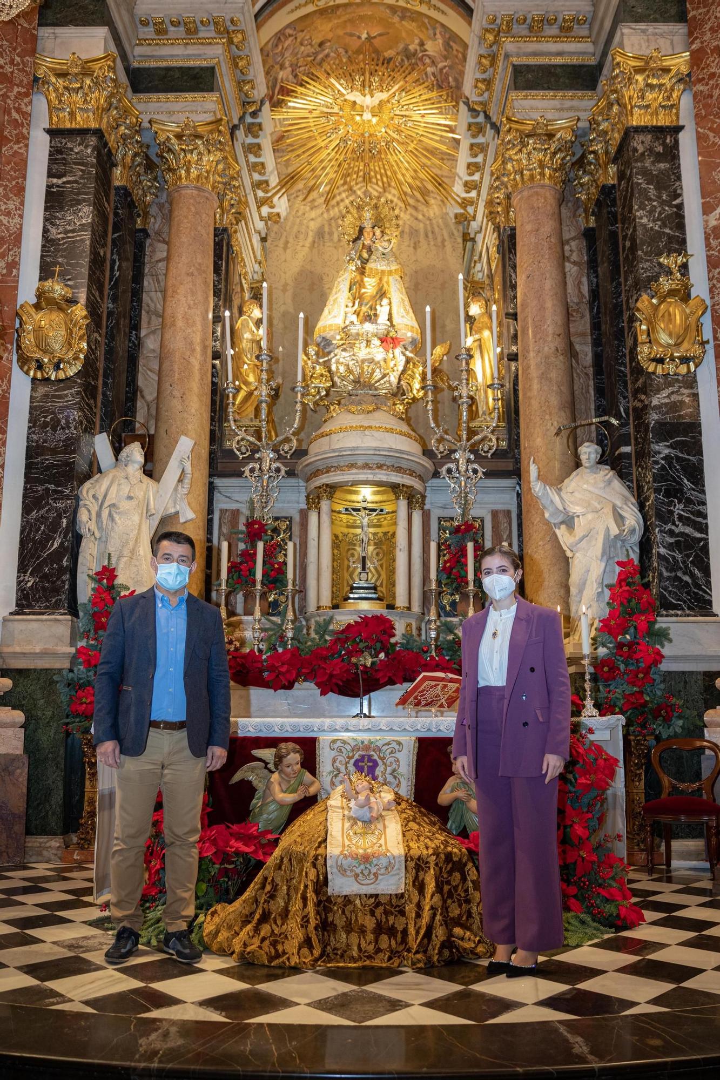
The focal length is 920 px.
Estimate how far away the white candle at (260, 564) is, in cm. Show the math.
Edges: (260, 540), (258, 588)
Actual span ≈ 34.8 cm
Span in pixels = sqrt((260 - 258)^2 + (588 - 540)^2) = 48 px
Distance from the camera = focal length * actual span / span in pixels = 920 * 34.8 / 48 = 667.0 cm
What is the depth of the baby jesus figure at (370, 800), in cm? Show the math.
Edges: (346, 796), (394, 796)
Actual span ≈ 23.0 cm
Span in pixels = 394 - 346 = 48 px
Distance from the camera = focal length * actual span / span in pixels = 920 * 23.0 / 48 = 440.8 cm
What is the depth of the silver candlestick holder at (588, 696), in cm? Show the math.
Edges: (588, 654), (588, 718)
Actual span ≈ 36.9 cm
Span in pixels = 718 - 654 = 64 px
Distance from the camera = focal length * actual span / span in pixels = 920 * 36.9 / 64 = 530.4 cm
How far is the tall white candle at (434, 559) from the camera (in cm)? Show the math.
Edges: (434, 540), (433, 583)
Actual span ≈ 30.4 cm
Span in pixels = sqrt((434 - 433)^2 + (583 - 540)^2) = 43 px
Distance from the camera = focal length * actual span / span in pixels = 920 * 30.4 / 43 = 650.4 cm
